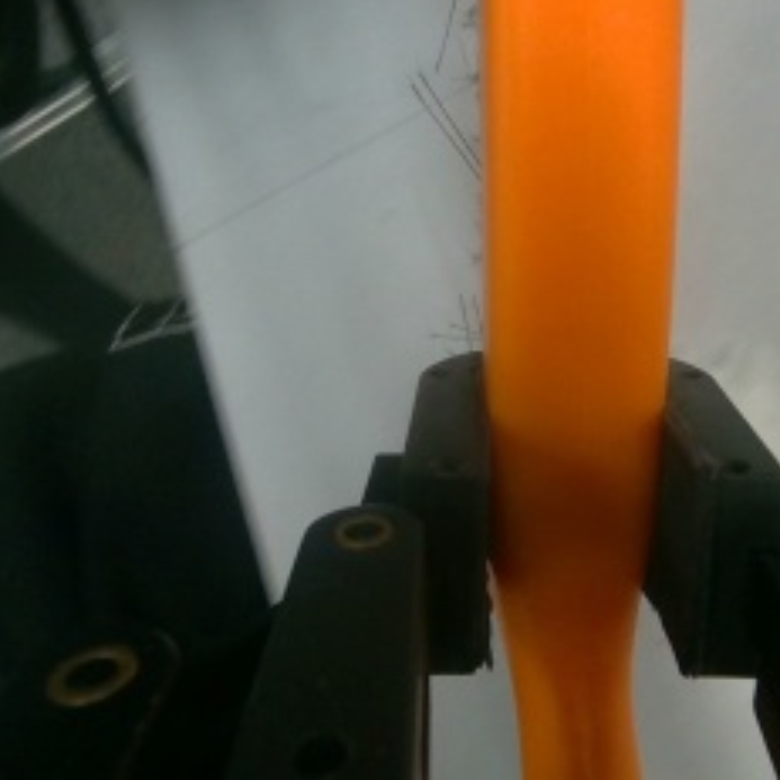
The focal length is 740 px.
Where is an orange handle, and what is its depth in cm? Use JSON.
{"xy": [582, 25], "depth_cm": 7.7}
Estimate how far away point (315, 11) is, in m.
0.227
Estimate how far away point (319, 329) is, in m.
0.208
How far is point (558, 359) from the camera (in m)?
0.085
